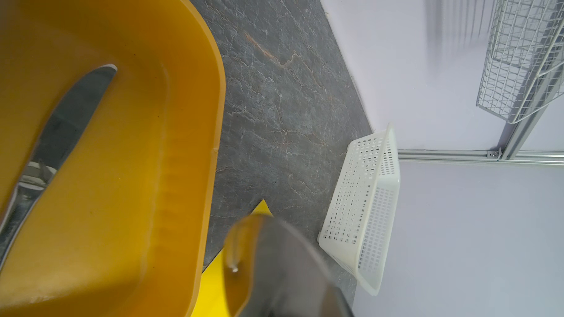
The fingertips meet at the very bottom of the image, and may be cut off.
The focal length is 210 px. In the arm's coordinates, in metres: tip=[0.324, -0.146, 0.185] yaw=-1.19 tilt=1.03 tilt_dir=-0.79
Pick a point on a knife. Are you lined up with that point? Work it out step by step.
Knife: pixel (73, 112)
Spot straight below the gripper: (139, 231)
Offset right in the picture ≈ -0.032 m
Offset up in the picture ≈ 0.090 m
Picture right, in the arm's axes = (cos(yaw), sin(yaw)) = (cos(-1.19), sin(-1.19)) = (0.372, -0.928)
Picture up, in the arm's axes = (-sin(yaw), cos(yaw)) = (0.928, 0.372)
Move = offset right × picture right + offset up × picture up = -0.032 × (0.372, -0.928) + 0.090 × (0.928, 0.372) = (0.072, 0.063) m
Goal = tip + move = (0.324, -0.146) + (0.072, 0.063) = (0.396, -0.083) m
Distance to move = √(0.072² + 0.063²) = 0.096 m
Lined up (within 0.02 m)? 0.096 ≥ 0.02, so no
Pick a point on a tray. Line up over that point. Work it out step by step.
Tray: pixel (206, 161)
Spot straight below the gripper: (139, 231)
Offset right in the picture ≈ 0.027 m
Offset up in the picture ≈ 0.058 m
Picture right, in the arm's axes = (cos(yaw), sin(yaw)) = (cos(-1.19), sin(-1.19)) = (0.372, -0.928)
Picture up, in the arm's axes = (-sin(yaw), cos(yaw)) = (0.928, 0.372)
Move = offset right × picture right + offset up × picture up = 0.027 × (0.372, -0.928) + 0.058 × (0.928, 0.372) = (0.064, -0.003) m
Goal = tip + move = (0.324, -0.146) + (0.064, -0.003) = (0.388, -0.149) m
Distance to move = √(0.064² + (-0.003)²) = 0.064 m
Lined up to begin with (within 0.02 m)? 0.064 ≥ 0.02, so no
